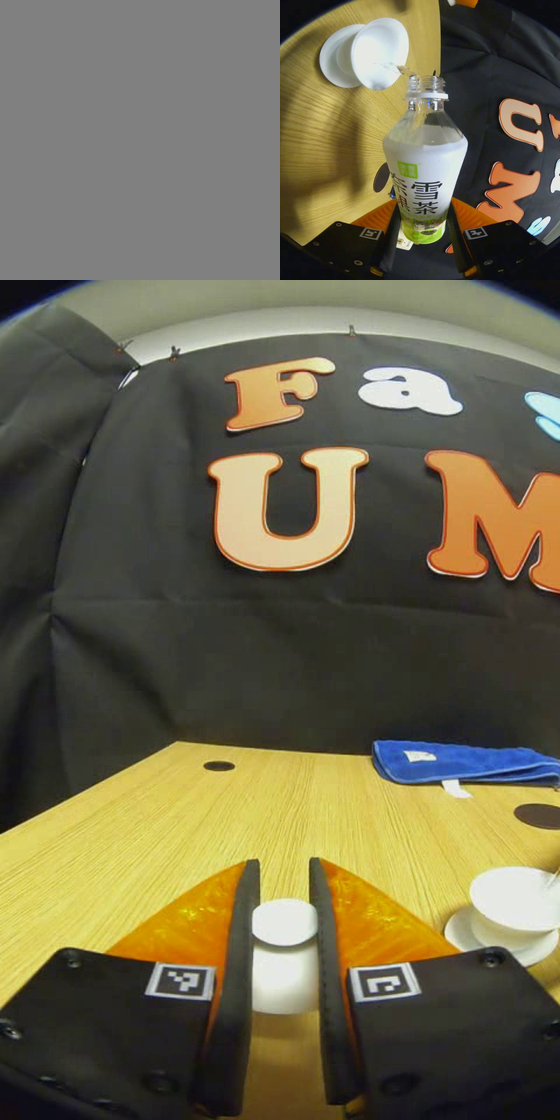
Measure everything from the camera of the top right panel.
Query: Are the camera and pixel (518,122) separated by more than 30 cm? Write 1 for yes and 0 for no.
Result: 1
Query: Give me the depth of pixel (502,134). Use a full sentence.
Result: The camera depth at pixel (502,134) is 49.7 cm.
Query: Pixel (476,137) vs pixel (432,153): is the first one farther from the camera? Write 1 for yes and 0 for no.
Result: 1
Query: Which sits further from the lens, pixel (445,182) or pixel (502,218)? Use a full sentence.
Result: Measured from the camera, the farther of pixel (502,218) and pixel (445,182) is pixel (502,218).
Query: Measure pixel (445,182) to pixel (518,122), straight line. Use a full sentence.
Result: The vector from pixel (445,182) to pixel (518,122) has a length of 62.5 cm.
